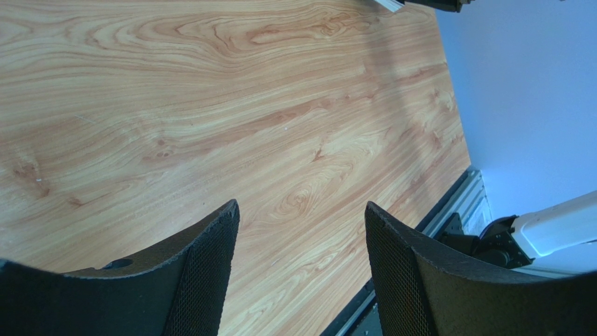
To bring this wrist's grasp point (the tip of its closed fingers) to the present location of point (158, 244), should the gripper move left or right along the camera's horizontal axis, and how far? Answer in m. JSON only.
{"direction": "left", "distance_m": 0.043}

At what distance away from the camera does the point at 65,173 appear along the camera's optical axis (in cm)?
22.0

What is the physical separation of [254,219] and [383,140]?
0.28m

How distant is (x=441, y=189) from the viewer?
0.64 m

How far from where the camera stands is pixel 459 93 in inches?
28.94

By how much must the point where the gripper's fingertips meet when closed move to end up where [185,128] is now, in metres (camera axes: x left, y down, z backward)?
(0.109, -0.059, -0.133)

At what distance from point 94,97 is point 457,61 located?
73.8 centimetres

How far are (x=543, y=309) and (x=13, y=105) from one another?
290 millimetres

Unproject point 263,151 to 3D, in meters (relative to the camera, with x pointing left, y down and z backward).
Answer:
(0.044, -0.021, -0.339)

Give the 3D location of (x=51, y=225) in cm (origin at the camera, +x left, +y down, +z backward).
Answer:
(17.8, 3.8, -21.2)

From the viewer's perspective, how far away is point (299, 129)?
1.241 ft

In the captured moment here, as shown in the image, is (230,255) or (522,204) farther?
(522,204)

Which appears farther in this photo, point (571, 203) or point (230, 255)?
point (571, 203)

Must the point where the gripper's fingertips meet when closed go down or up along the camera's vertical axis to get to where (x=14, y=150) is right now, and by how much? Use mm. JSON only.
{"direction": "up", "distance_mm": 32}

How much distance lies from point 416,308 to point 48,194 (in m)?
0.25

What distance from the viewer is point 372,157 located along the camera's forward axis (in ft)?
1.57

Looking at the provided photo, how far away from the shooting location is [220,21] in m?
0.32

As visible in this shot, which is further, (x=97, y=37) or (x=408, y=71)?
(x=408, y=71)

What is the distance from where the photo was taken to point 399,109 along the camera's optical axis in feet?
1.79

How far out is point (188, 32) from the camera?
0.957 feet

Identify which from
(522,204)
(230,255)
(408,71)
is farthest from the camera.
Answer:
(522,204)

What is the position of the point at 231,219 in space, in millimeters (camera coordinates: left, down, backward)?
(31, 21, -132)

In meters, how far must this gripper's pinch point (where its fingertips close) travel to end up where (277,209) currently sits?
0.20

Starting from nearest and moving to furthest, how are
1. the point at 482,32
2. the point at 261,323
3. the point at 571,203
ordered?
1. the point at 261,323
2. the point at 571,203
3. the point at 482,32

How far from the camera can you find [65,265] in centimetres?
21.5

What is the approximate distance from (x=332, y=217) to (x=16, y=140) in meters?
0.32

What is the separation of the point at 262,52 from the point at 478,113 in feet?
2.00
